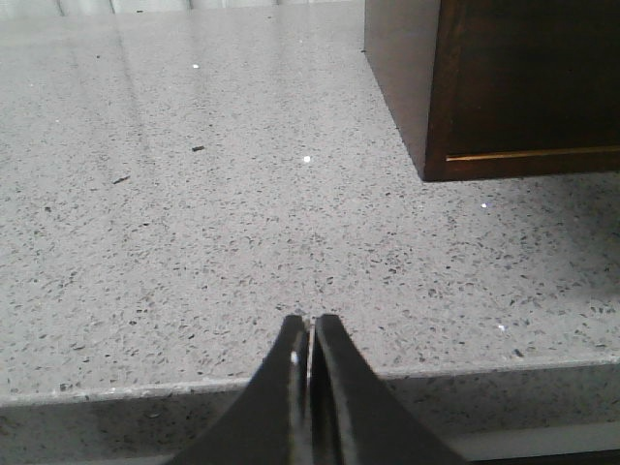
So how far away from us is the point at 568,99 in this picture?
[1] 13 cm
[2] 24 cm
[2] 24 cm
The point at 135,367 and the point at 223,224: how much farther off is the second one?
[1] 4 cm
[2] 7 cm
[2] 7 cm
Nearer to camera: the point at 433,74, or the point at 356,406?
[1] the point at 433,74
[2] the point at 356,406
[2] the point at 356,406
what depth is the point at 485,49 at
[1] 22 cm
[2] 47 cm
[1] 22 cm
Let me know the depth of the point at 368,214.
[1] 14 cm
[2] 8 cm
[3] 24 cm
[3] 24 cm
